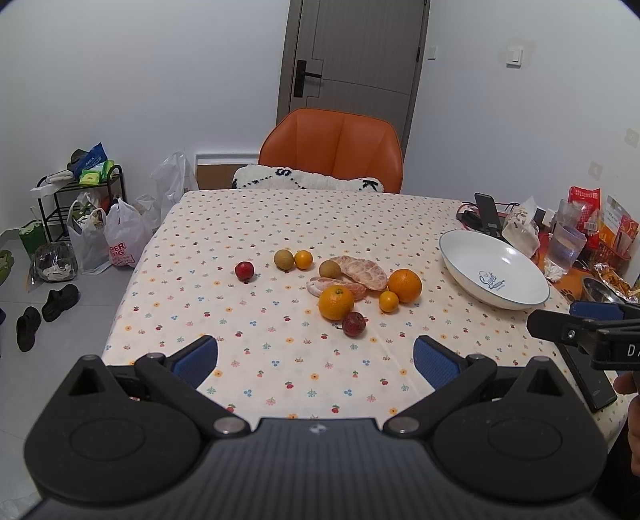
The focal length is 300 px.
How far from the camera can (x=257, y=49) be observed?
134.2cm

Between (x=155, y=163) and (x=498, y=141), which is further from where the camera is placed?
(x=155, y=163)

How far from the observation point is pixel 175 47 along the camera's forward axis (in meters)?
1.210

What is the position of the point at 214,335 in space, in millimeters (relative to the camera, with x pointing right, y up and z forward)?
(-105, -69, 286)

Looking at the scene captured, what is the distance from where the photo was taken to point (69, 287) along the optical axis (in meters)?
1.170

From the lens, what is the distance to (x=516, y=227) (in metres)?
0.524

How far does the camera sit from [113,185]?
145.8 cm

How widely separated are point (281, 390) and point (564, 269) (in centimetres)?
64.4

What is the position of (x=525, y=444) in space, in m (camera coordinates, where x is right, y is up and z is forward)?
(0.044, -0.038, 0.044)

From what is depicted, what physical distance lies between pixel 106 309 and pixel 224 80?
1.406 meters

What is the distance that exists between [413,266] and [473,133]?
1.199 metres

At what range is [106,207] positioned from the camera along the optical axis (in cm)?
141.6

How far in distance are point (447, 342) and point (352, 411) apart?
14.7 centimetres

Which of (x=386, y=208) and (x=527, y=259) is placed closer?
(x=527, y=259)

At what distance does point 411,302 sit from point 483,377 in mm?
289

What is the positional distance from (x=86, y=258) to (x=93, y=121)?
0.867m

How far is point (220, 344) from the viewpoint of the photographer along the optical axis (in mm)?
277

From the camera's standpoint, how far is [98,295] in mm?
1271

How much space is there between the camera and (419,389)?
25.9cm

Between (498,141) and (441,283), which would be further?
(498,141)

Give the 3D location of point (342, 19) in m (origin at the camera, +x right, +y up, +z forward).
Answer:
(0.144, 1.468, 1.296)

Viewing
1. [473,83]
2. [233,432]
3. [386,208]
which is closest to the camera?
[233,432]

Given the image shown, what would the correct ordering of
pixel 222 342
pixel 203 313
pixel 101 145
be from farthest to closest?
pixel 101 145 → pixel 203 313 → pixel 222 342
